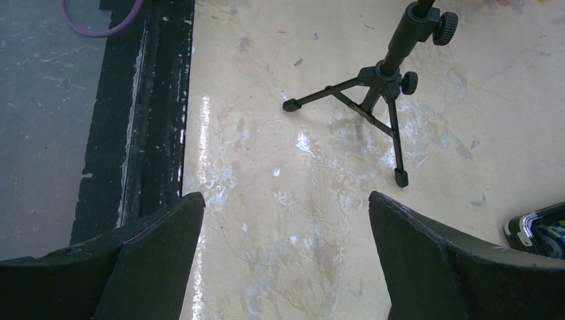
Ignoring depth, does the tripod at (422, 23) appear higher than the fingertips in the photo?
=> Yes.
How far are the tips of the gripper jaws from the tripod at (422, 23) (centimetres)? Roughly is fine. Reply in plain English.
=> The gap between the jaw tips and the tripod at (422, 23) is about 16 cm.
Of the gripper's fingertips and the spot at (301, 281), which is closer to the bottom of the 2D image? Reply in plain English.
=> The spot at (301, 281) is nearer the bottom of the 2D image than the gripper's fingertips.
